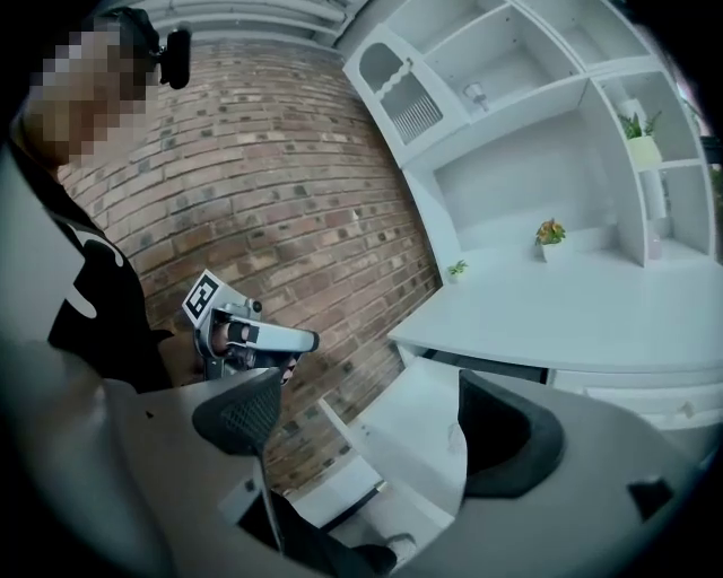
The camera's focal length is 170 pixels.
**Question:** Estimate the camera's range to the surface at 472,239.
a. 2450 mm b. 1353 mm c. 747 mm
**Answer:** c. 747 mm

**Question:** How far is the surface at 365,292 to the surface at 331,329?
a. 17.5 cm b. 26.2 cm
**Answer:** a. 17.5 cm

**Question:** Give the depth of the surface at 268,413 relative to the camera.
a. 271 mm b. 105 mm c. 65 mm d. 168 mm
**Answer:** c. 65 mm

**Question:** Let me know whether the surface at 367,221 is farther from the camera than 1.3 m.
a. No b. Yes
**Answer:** a. No

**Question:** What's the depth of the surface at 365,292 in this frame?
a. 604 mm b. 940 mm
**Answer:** a. 604 mm

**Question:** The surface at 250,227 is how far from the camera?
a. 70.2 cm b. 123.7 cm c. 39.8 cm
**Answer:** c. 39.8 cm

